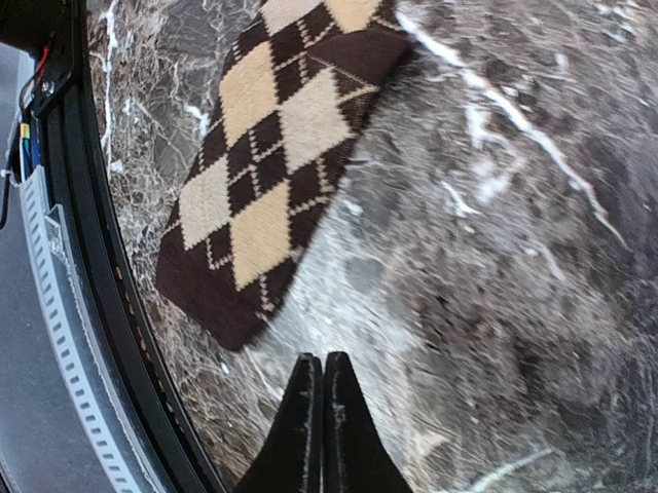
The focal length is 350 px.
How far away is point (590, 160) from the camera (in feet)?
0.39

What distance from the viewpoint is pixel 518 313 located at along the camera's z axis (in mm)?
129

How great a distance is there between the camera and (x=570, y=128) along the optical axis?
0.12 m

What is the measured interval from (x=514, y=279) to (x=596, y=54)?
11.7 centimetres

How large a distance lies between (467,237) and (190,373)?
0.16m

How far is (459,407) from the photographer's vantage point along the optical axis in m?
0.14

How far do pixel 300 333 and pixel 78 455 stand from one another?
25.6cm

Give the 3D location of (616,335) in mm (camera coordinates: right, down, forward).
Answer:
(130, 38, 113)

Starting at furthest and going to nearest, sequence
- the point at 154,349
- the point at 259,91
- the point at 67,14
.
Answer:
the point at 67,14
the point at 154,349
the point at 259,91

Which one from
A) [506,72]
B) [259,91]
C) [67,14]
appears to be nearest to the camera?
[506,72]

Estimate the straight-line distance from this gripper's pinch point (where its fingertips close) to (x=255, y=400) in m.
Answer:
0.10

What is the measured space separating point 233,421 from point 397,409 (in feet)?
0.29

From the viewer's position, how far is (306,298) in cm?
15.8

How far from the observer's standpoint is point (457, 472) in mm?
135

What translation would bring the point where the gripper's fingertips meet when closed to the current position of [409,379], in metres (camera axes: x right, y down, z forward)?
(0.039, 0.028, 0.063)

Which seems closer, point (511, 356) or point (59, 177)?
point (511, 356)

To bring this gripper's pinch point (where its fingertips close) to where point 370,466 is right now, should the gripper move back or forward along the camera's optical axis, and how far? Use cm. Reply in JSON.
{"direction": "back", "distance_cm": 3.7}

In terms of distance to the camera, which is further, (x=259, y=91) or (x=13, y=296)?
(x=13, y=296)

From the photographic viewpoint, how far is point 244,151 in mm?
162

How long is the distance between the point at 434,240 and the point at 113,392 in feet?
0.73

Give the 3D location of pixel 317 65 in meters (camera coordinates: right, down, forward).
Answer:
(-0.001, -0.083, 0.145)

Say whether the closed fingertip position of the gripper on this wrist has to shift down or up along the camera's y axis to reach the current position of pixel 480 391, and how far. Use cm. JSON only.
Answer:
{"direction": "down", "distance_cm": 3.3}

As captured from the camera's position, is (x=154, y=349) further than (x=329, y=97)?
Yes

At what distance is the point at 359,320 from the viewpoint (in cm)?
15.1

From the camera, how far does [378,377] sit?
14.8 centimetres

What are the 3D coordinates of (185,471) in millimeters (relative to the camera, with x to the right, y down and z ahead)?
(-86, 145, 185)

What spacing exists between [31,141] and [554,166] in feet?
1.33
